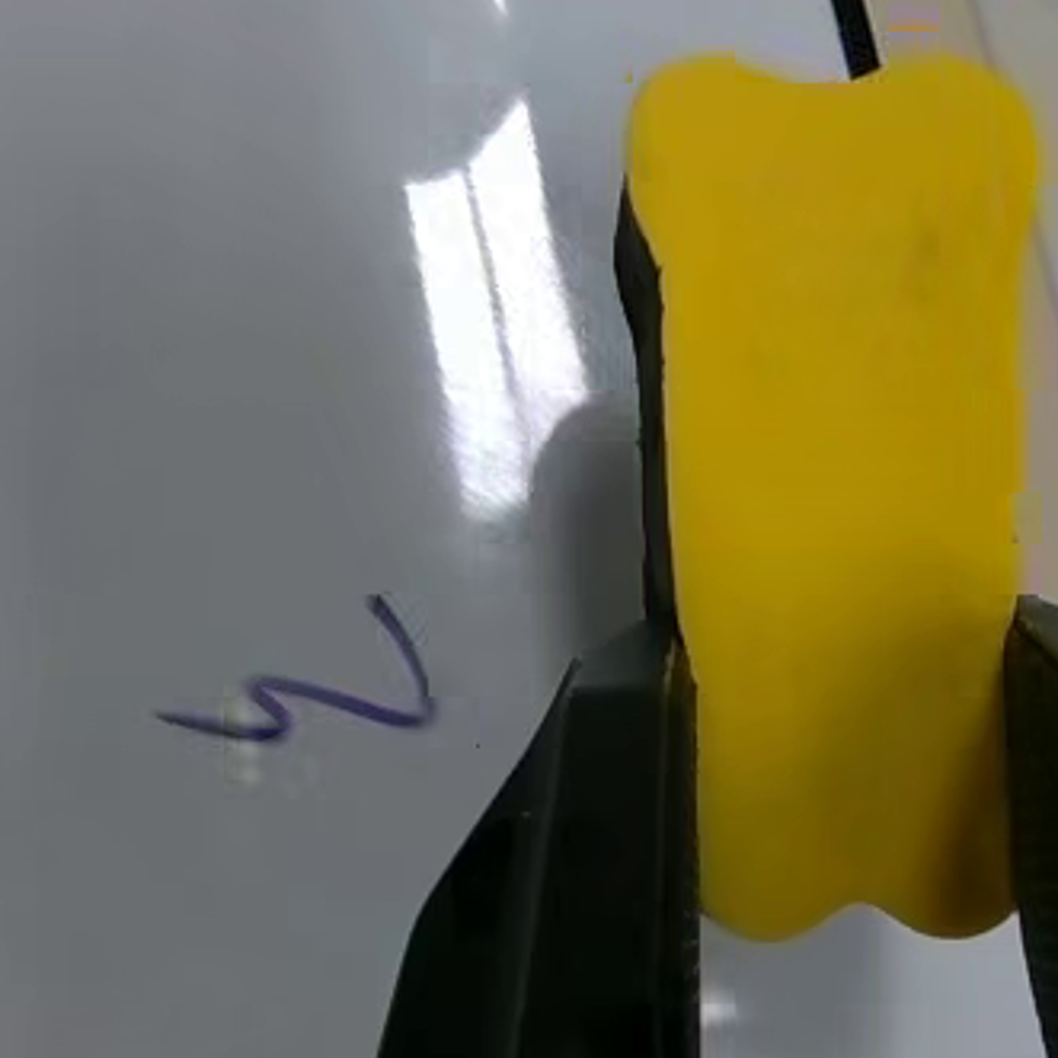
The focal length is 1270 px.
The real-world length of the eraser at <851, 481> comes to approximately 62 millimeters.
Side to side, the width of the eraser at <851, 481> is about 26 millimeters.
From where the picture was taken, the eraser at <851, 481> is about 93 millimeters away.
